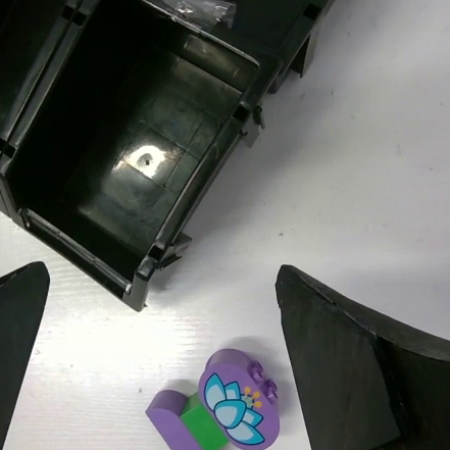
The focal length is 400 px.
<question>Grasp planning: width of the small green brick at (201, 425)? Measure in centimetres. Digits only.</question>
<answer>1.8</answer>
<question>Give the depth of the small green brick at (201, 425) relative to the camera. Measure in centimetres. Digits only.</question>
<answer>27.2</answer>
